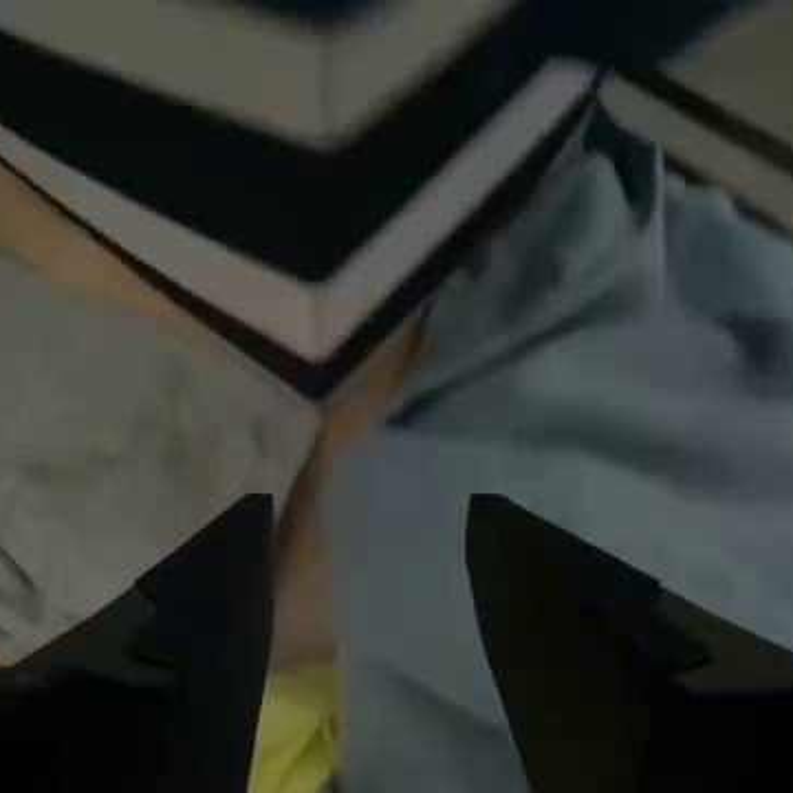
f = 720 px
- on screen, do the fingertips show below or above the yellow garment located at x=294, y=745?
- Above.
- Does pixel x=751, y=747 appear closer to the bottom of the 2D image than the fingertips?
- Yes.
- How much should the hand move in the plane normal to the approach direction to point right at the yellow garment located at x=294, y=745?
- Left: 0.6 in, then down: 5.2 in.
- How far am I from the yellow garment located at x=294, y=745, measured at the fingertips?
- Approximately 6.1 in.
